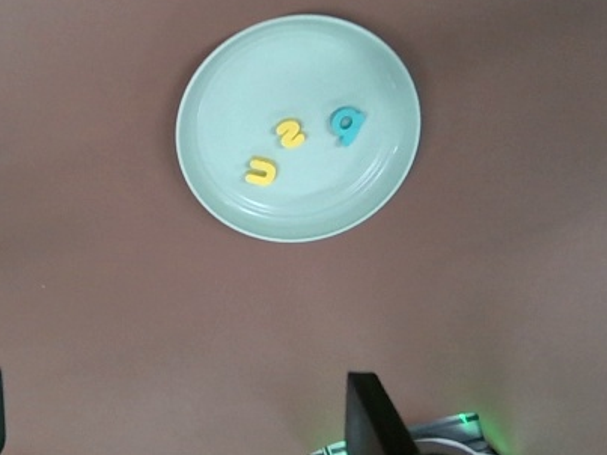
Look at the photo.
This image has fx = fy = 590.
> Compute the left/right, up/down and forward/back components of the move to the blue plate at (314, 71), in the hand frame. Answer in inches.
Shift 3.6 in right, 4.1 in up and 12.5 in forward.
